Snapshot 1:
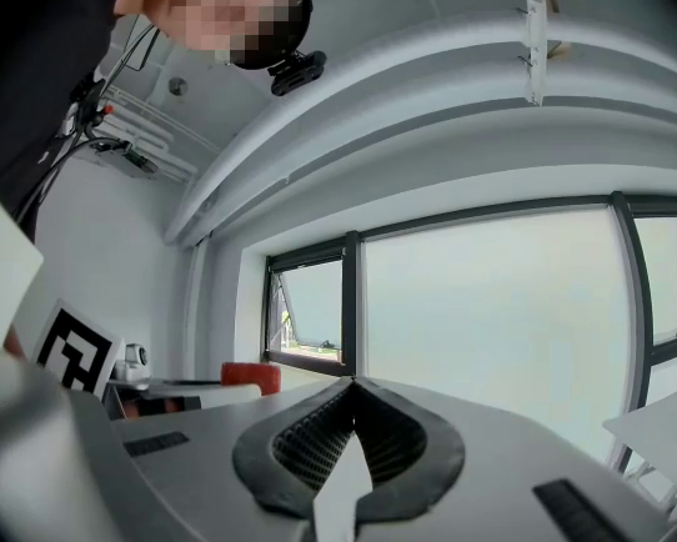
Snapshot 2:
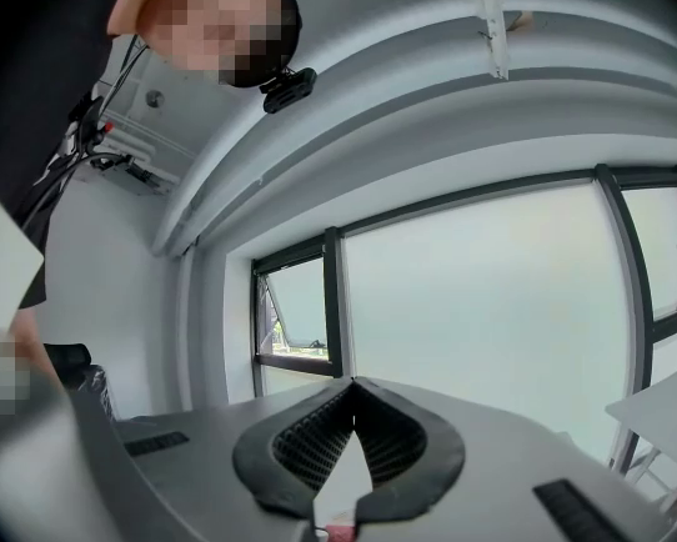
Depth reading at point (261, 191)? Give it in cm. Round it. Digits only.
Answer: 114
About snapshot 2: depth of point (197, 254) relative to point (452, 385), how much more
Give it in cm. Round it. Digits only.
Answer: 108
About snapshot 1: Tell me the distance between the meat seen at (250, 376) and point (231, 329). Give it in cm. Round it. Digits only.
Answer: 150
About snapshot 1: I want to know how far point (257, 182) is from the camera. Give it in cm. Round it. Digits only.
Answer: 100
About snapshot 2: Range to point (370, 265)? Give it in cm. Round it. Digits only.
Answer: 110
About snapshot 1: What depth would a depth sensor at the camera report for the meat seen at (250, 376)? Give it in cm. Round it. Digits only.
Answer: 16
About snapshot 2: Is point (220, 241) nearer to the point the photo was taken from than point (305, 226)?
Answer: No.
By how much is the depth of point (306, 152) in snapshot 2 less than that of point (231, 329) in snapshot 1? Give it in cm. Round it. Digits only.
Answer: 50
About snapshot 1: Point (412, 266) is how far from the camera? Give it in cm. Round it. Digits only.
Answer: 103
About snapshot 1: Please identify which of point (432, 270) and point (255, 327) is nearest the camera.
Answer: point (432, 270)
